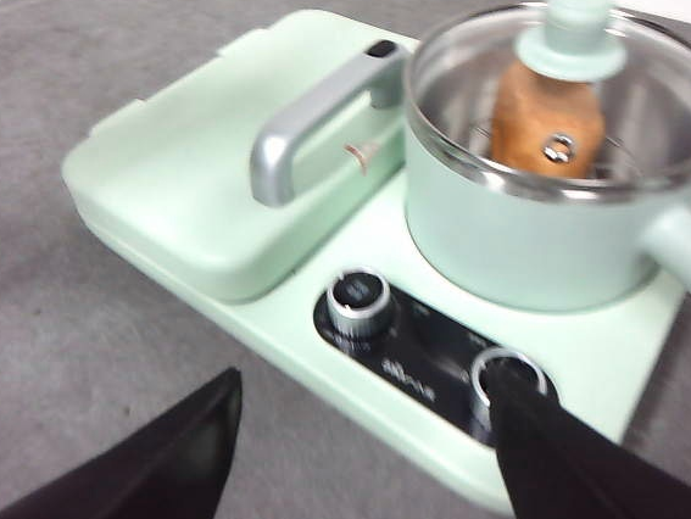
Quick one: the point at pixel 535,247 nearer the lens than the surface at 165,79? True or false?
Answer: true
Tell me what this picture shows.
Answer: A mint green cooking appliance with two control knobs, a covered section on the left and a lidded pot holding something brown on the right sits on a grey surface, with dark gripper fingers in the foreground.
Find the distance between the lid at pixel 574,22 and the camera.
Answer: about 238 mm
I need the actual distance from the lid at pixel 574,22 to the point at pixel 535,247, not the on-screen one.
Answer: about 101 mm
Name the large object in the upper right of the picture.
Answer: A pale green pot with a clear lid
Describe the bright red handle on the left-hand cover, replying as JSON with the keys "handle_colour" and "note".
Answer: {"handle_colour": "silver-grey", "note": "The handle on the left-hand cover is not red."}
